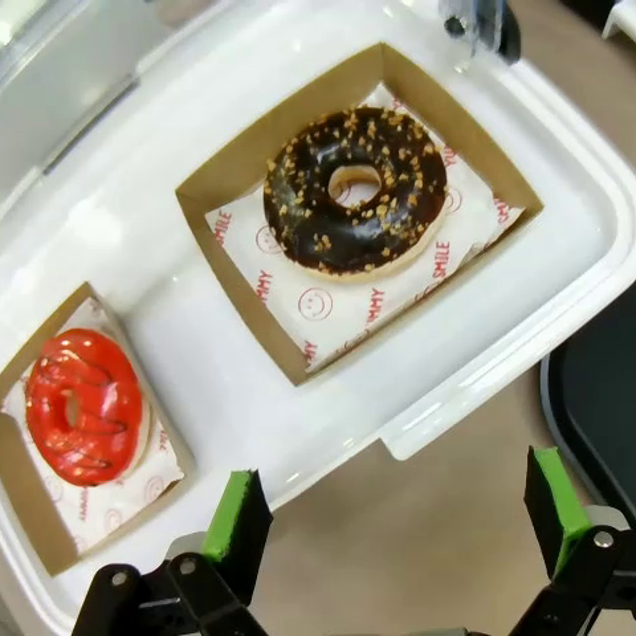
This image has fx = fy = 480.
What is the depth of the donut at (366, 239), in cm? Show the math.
Real size ≈ 9.1 cm
Opposite edges: (267, 223), (442, 165)
Size in the image = √((442 − 267)² + (223 − 165)²) = 184 px
Distance from the camera = focal length × real size ÷ size in the image = 480 × 9.1 ÷ 184 = 23.7 cm
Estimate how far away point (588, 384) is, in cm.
23.1
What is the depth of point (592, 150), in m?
0.222
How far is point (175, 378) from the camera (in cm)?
26.3
